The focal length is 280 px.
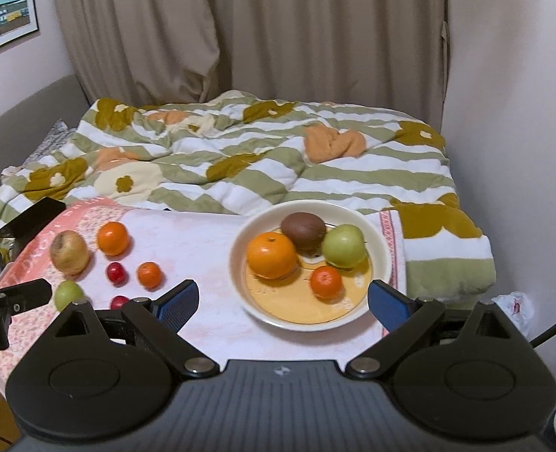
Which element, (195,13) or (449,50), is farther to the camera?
(195,13)

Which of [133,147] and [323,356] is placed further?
[133,147]

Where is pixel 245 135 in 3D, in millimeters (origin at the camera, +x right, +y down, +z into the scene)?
(-119, -331, 1000)

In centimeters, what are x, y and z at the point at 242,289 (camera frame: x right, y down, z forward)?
(-4.1, 7.4, 32.0)

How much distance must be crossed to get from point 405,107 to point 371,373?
1.524 m

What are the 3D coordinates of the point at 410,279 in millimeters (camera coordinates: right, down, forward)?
(242, 100, 473)

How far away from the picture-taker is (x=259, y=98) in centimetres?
131.1

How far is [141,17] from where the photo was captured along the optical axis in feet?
3.375

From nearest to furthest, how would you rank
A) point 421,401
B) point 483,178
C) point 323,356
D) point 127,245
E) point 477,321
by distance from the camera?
point 421,401 < point 477,321 < point 323,356 < point 127,245 < point 483,178

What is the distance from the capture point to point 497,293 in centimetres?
63.9

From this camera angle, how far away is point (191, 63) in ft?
3.881

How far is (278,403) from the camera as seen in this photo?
4.7 cm

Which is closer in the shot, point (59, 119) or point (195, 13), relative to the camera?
point (195, 13)

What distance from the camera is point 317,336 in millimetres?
289

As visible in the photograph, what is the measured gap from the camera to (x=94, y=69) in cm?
128.3

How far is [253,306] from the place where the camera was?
29.9 centimetres

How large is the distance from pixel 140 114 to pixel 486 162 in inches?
54.53

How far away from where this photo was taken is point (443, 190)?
672 mm

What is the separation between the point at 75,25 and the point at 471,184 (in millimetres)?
2238

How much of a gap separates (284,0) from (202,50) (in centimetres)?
46.5

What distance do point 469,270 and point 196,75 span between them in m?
1.403

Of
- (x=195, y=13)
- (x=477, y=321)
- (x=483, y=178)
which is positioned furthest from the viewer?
(x=195, y=13)

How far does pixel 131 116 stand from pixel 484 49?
55.81 inches
